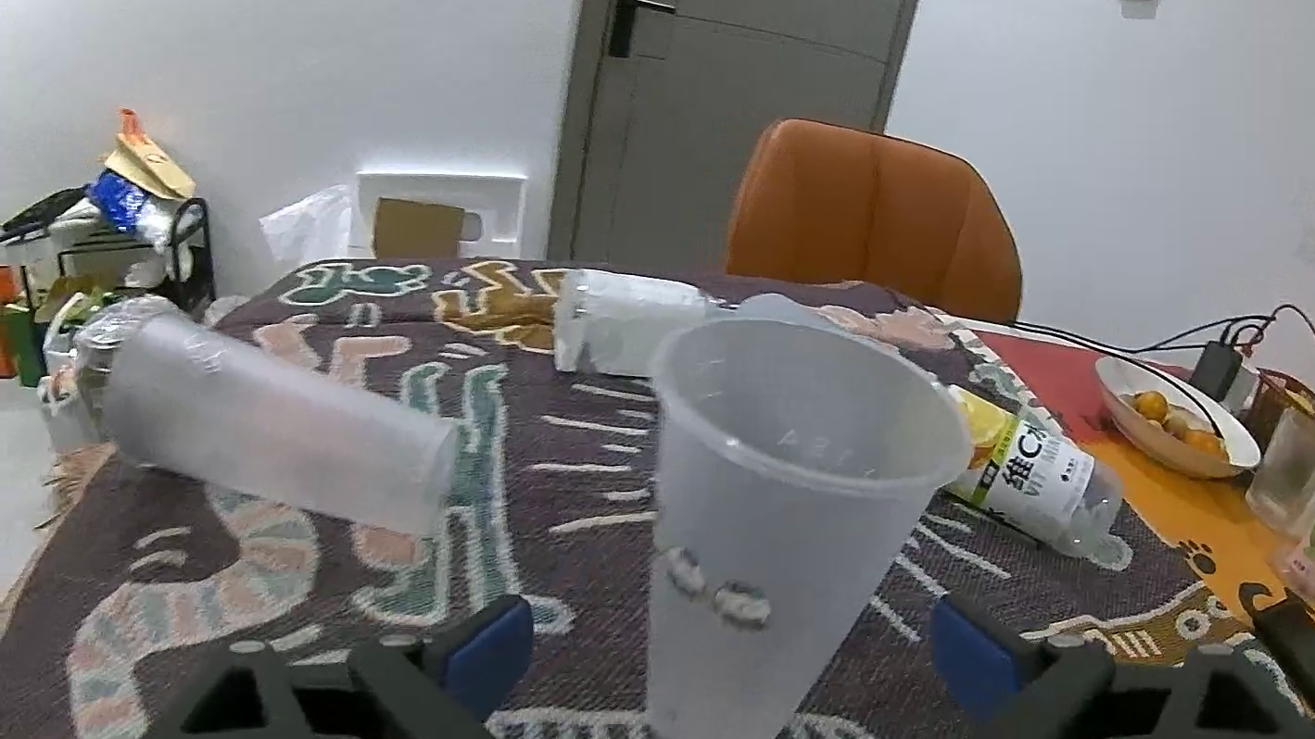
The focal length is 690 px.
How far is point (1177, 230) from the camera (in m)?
0.900
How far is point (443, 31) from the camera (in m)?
1.339
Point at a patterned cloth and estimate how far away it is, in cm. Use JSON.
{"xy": [157, 566], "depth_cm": 22.9}
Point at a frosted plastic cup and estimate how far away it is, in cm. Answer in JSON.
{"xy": [836, 419], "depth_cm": 20.4}
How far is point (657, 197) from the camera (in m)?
1.722
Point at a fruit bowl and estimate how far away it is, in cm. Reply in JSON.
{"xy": [1182, 453], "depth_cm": 52.0}
